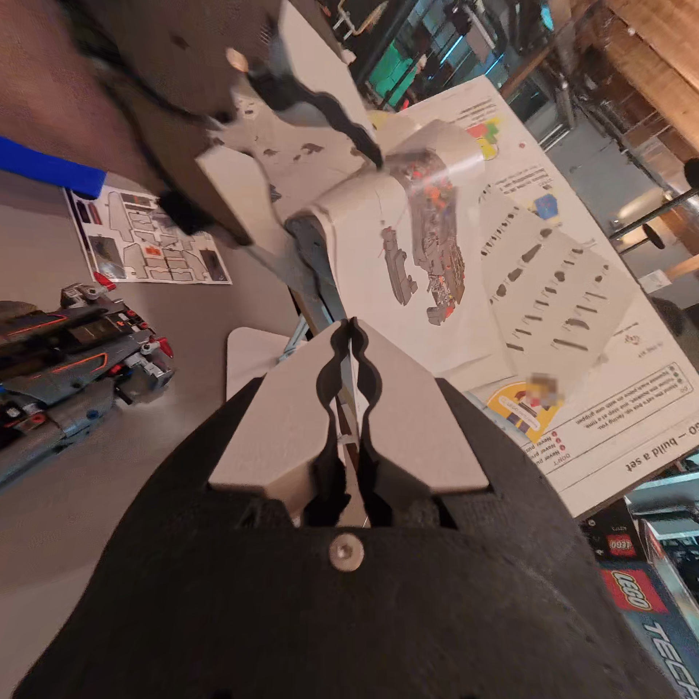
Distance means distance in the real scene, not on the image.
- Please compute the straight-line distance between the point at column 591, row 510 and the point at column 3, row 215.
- ~613 mm
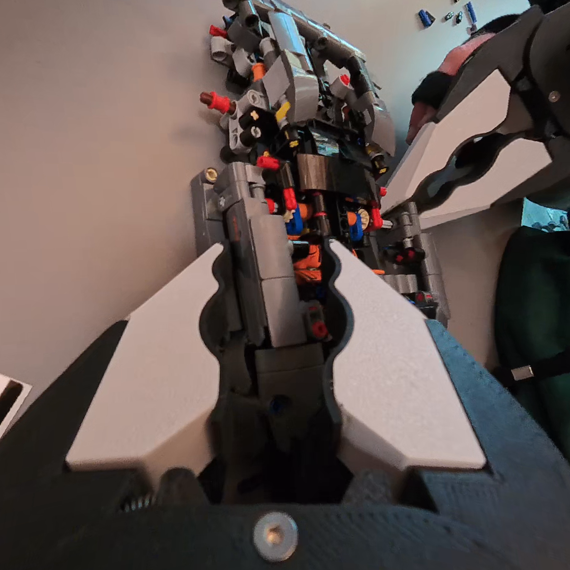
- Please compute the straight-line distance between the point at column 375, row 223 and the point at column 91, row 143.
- ~134 mm
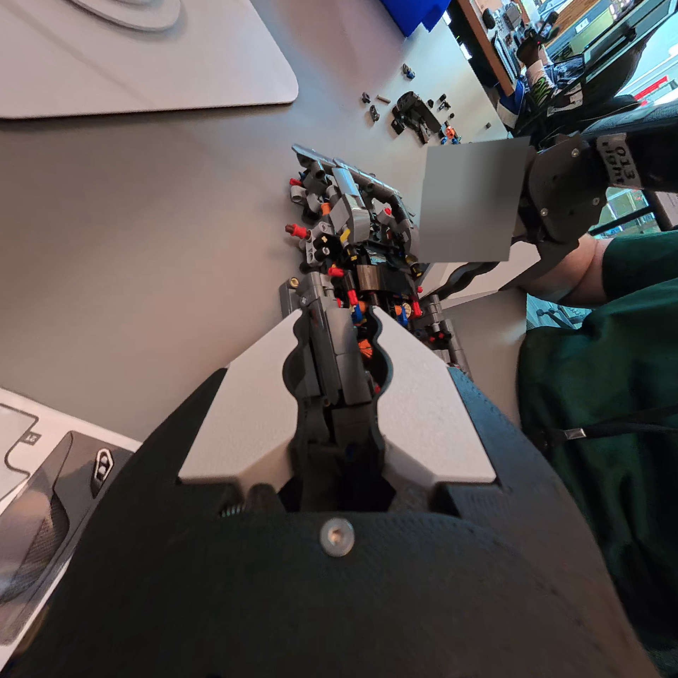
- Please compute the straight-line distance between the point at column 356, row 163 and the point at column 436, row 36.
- ~491 mm
